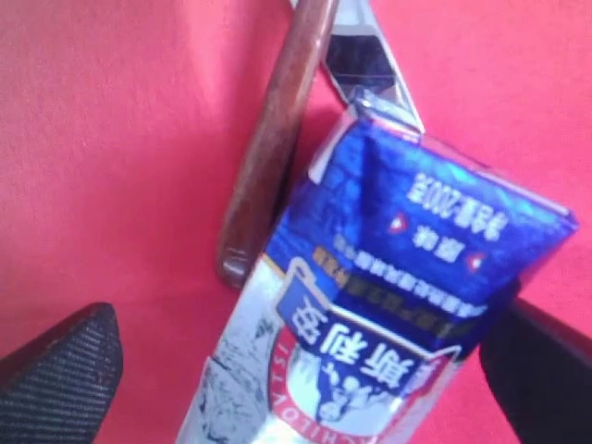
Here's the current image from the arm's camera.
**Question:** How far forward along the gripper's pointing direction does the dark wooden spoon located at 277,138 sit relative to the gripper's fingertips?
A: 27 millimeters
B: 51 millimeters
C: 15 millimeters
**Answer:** C

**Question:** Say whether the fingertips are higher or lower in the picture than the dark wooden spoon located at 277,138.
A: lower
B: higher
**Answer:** A

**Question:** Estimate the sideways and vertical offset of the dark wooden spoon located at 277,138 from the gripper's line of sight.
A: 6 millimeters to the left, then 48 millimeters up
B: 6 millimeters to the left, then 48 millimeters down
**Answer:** A

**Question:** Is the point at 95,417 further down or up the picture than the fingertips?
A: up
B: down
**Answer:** B

